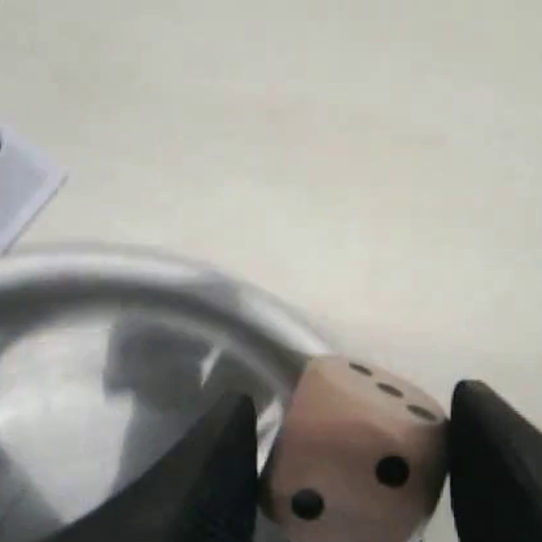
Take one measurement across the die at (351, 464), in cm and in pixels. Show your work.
True size ≈ 2.9 cm
Edge pixels: (278, 436), (439, 498)
Size in the image = sqrt((439 - 278)^2 + (498 - 436)^2) = 173 px
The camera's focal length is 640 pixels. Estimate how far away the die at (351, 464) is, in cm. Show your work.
Distance = focal length * true size / size in the image = 640 * 2.9 / 173 = 10.7 cm
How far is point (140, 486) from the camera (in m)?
0.082
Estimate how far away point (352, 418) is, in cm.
10.7
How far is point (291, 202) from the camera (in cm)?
21.5
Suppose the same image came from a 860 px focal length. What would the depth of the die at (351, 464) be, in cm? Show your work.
Distance = focal length * true size / size in the image = 860 * 2.9 / 173 = 14.4 cm
